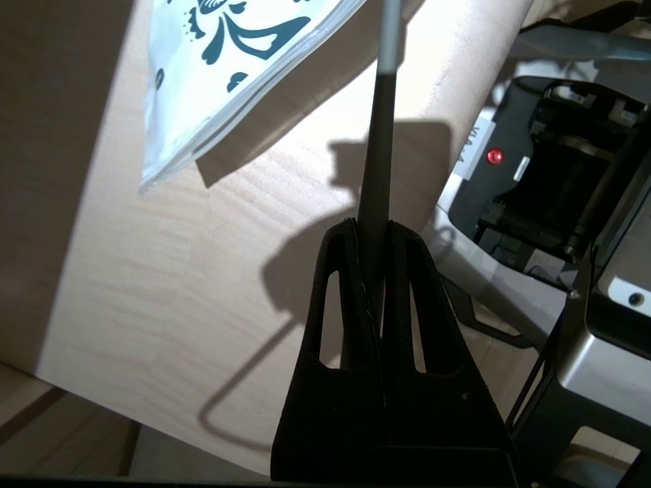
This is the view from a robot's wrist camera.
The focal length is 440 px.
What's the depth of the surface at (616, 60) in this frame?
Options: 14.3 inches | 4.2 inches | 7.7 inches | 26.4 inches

26.4 inches

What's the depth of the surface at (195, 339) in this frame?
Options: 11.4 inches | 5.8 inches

11.4 inches

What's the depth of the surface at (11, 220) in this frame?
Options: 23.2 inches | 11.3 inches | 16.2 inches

11.3 inches

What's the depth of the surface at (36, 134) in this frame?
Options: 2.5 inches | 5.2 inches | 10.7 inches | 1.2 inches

10.7 inches

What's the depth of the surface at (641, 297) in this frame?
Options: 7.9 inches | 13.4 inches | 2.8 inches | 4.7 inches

13.4 inches

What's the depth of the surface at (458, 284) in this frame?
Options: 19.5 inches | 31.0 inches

31.0 inches

